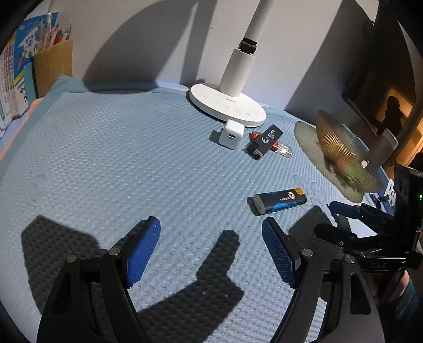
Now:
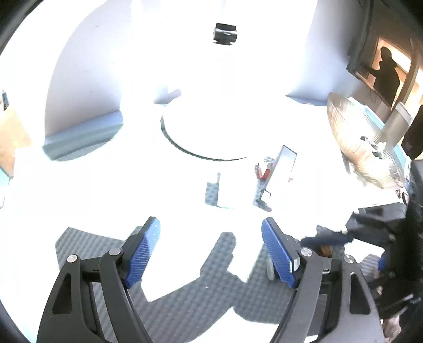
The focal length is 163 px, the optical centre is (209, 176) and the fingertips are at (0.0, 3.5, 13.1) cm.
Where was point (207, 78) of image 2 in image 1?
[227, 76]
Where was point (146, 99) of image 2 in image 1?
[176, 78]
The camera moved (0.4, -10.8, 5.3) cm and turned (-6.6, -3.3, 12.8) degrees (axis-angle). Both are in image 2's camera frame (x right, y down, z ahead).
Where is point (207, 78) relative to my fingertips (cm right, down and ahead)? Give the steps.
Same point in image 1: (227, 76)
Lens distortion: too large to triangulate
Depth ≈ 27.0 cm
Right of the camera ≈ -0.5 cm
Down from the camera ≈ -18.8 cm
Offset = (right, down, depth) - fingertips = (-0.5, -18.8, 27.0) - (0.0, 3.5, 13.1) = (-0.5, -22.3, 13.9) cm
Between the fingers? no
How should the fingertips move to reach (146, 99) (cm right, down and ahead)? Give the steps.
Same point in image 1: (176, 78)
Lens distortion: too large to triangulate
Depth ≈ 26.3 cm
Right of the camera ≈ -11.9 cm
Down from the camera ≈ -14.5 cm
Offset = (right, down, depth) - fingertips = (-11.9, -14.5, 26.3) - (0.0, 3.5, 13.1) = (-11.9, -18.0, 13.2) cm
Between the fingers? no
